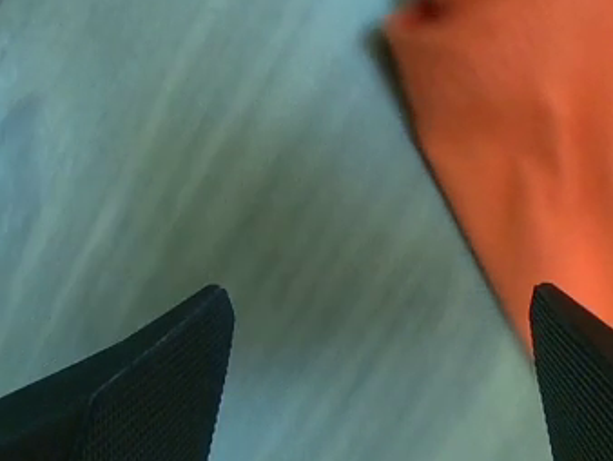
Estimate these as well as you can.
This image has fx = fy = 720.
- How far is it from point 448,98 over to point 15,302? (Unit: centimetres) Answer in JSON.
- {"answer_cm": 11}
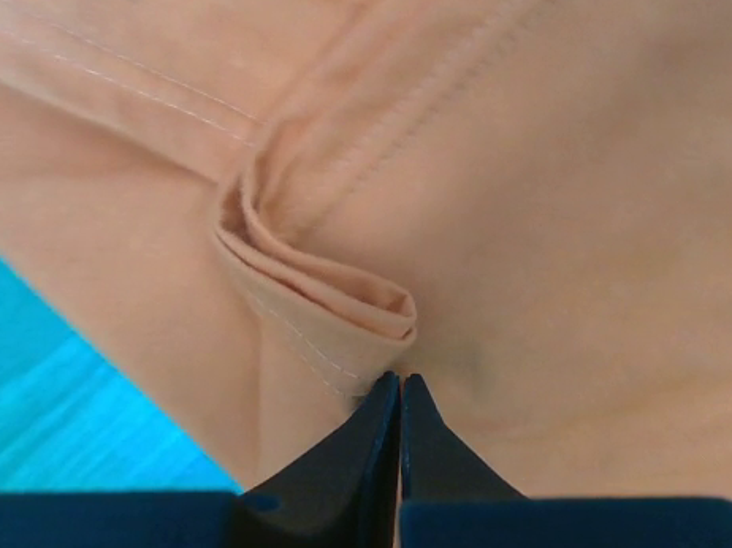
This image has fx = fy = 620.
- How far is it from point 170,265 over to point 691,266? (Unit: centimetres) Answer in JSON.
- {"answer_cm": 13}
